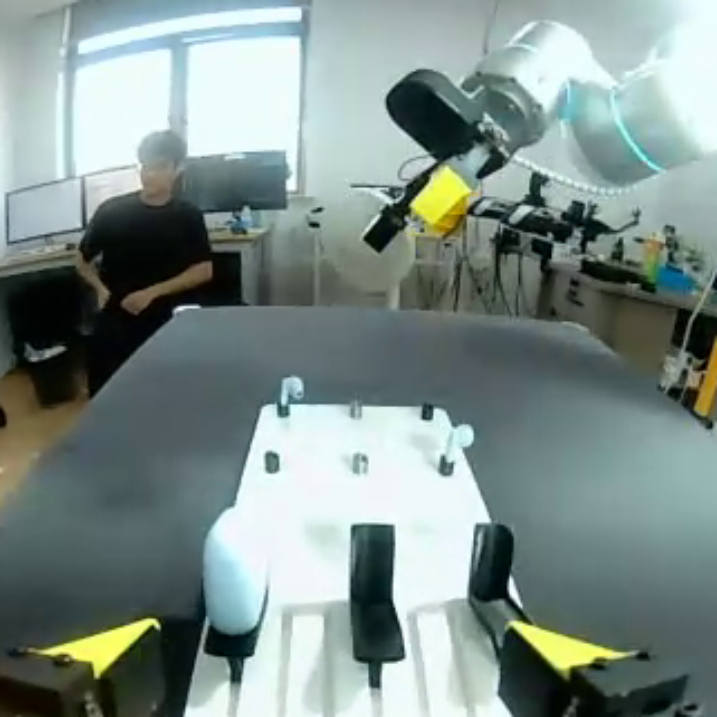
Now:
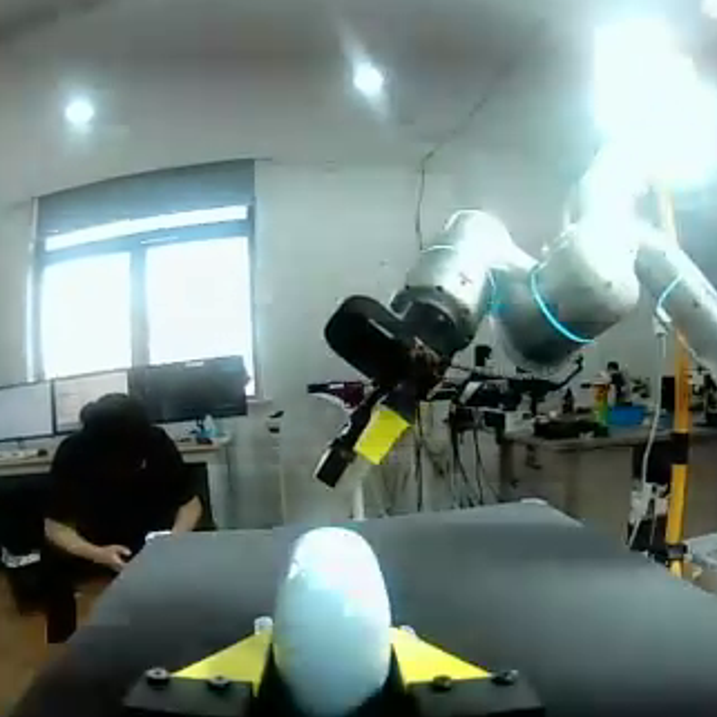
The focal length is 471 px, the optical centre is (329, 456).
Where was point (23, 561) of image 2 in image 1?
[47, 354]
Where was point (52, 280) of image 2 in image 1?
[85, 81]
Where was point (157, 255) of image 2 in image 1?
[200, 53]
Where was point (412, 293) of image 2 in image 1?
[483, 79]
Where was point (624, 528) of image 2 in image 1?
[653, 388]
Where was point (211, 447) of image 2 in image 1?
[246, 238]
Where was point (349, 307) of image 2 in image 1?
[415, 77]
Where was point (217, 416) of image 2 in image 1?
[255, 208]
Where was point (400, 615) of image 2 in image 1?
[432, 401]
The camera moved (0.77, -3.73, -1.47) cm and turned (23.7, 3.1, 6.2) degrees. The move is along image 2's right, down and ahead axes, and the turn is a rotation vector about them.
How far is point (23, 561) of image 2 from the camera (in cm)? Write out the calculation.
In image 1: (47, 354)
Lens distortion: too large to triangulate
Depth: about 181.0 cm
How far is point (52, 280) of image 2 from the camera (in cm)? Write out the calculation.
In image 1: (85, 81)
Lens distortion: too large to triangulate
Depth: about 266.7 cm
